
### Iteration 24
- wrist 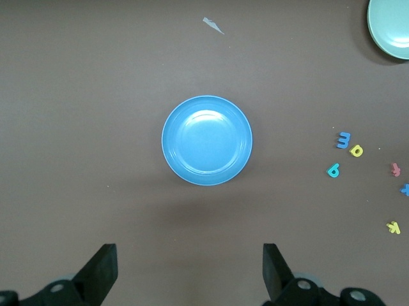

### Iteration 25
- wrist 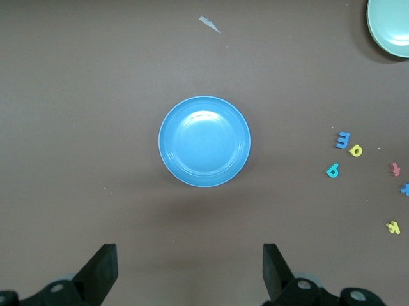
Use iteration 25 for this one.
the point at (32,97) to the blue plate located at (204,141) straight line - 38.5 centimeters

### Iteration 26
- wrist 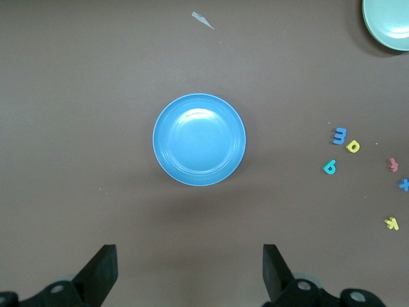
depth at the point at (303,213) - 58.6 centimeters

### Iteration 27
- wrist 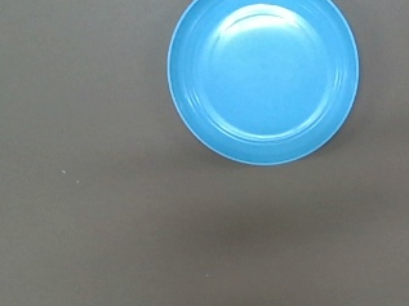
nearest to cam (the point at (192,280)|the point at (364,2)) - the point at (364,2)
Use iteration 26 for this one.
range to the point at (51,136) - 54.0 centimeters

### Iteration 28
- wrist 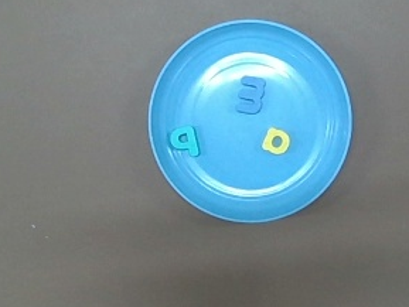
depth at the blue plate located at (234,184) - 55.6 centimeters
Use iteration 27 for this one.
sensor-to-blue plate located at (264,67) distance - 53.2 centimeters

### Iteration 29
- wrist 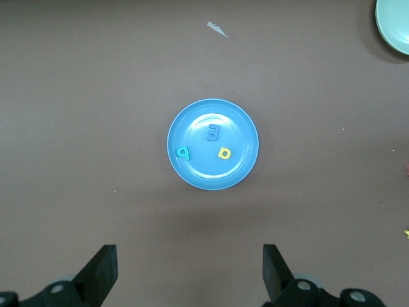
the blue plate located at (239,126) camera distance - 54.4 centimeters
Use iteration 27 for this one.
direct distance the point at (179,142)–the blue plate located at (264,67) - 12.5 centimeters
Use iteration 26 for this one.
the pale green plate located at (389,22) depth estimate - 51.5 centimeters
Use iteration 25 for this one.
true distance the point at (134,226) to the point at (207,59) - 41.2 centimeters
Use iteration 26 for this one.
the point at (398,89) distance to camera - 54.6 centimeters
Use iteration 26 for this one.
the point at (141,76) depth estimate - 52.6 centimeters
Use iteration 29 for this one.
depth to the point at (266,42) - 53.3 centimeters
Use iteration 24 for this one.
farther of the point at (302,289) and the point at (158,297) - the point at (158,297)
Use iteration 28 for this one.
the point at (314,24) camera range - 53.9 centimeters
